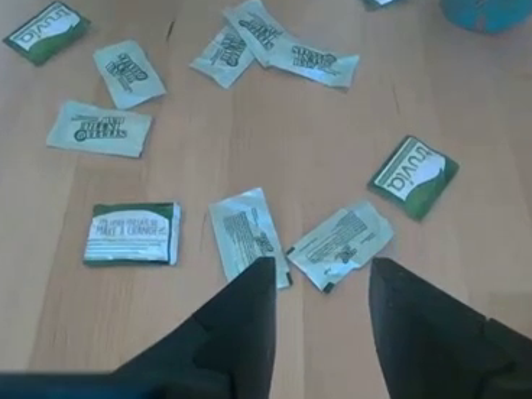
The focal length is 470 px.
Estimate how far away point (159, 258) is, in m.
0.266
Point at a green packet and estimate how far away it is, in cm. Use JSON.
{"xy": [411, 181], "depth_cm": 29.5}
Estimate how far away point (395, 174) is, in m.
0.298
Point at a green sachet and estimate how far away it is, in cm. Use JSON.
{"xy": [57, 25], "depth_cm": 34.5}
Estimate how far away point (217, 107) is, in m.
0.319
